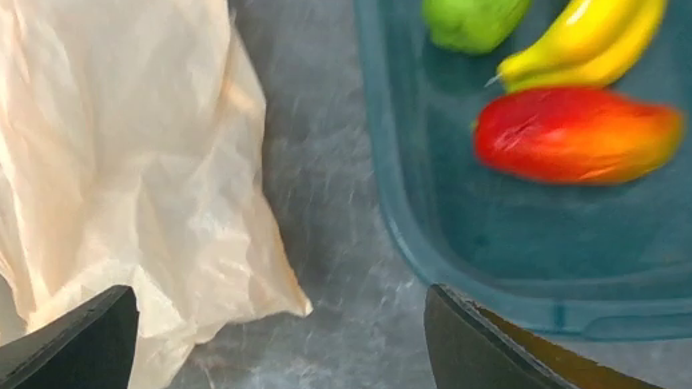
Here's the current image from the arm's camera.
I need to move sideways to line up with the red fruit, and the move is one hundred forty-eight millimetres right.
To be level with the red fruit, the gripper must still advance one hundred fifty-six millimetres.
